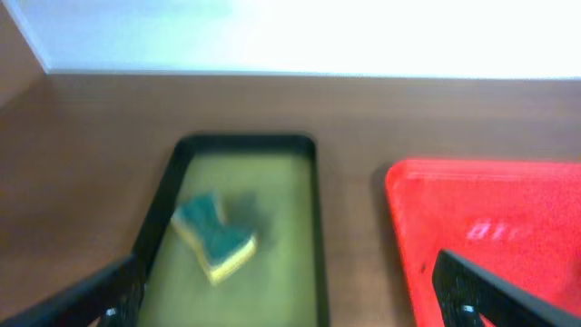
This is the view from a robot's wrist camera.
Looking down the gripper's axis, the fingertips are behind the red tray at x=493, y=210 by 22.6 cm.
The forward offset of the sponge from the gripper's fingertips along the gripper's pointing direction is 15.9 cm.
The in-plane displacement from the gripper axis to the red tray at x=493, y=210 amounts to 24.8 cm right and 13.6 cm down.
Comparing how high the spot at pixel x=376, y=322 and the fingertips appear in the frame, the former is lower.
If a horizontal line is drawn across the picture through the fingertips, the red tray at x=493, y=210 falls above it.
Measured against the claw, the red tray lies right.
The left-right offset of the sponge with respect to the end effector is 6.8 cm left.
